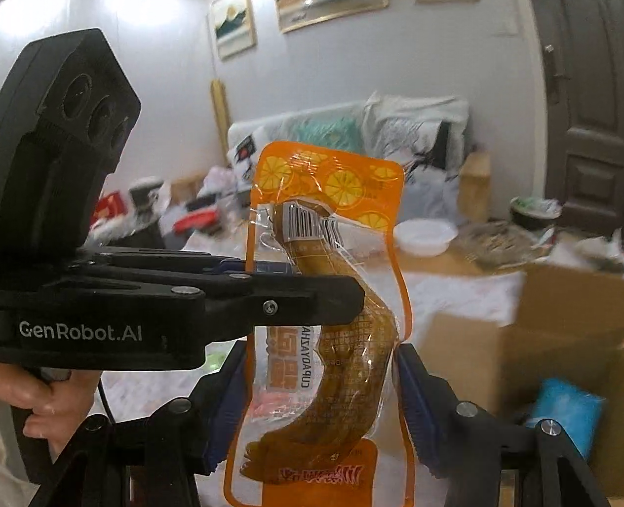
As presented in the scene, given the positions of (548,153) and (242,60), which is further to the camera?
(242,60)

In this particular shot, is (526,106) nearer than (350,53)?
Yes

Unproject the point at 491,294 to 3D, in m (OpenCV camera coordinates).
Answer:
(0.301, 0.066, 0.443)

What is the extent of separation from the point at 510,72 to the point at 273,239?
6.018ft

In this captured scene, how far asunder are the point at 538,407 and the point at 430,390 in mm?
217

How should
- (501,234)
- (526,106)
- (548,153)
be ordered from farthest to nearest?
(548,153) → (526,106) → (501,234)

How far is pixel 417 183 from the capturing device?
150.8cm

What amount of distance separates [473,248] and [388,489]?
479 millimetres

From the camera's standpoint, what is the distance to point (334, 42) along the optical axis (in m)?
1.631

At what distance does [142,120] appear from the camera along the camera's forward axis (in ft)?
5.768

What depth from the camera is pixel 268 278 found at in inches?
3.49

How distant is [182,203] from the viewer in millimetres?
1923

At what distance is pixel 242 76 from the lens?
208.1 cm

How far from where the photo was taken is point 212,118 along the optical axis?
7.495ft

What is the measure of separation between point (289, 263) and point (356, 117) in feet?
5.817

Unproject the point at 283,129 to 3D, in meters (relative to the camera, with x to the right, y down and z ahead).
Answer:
(-0.201, -0.858, 1.977)

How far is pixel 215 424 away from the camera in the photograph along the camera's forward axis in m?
0.071

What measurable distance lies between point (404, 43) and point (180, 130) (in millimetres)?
1683

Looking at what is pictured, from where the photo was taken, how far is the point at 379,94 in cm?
162.9

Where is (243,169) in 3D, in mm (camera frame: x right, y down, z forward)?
(-496, -616, 2118)

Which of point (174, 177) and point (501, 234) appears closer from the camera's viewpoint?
point (501, 234)

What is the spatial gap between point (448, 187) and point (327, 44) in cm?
123.1

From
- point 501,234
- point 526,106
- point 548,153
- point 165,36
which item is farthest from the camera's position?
point 165,36
